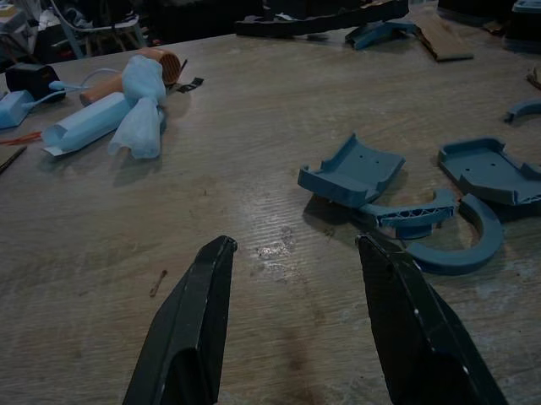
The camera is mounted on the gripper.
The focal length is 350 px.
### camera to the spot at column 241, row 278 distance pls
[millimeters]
205 millimeters, roughly.

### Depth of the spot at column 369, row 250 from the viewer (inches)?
About 4.1 inches.

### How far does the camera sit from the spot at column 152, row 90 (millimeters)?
356 millimeters, roughly.

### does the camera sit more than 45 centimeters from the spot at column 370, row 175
No

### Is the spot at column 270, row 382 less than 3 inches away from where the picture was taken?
No

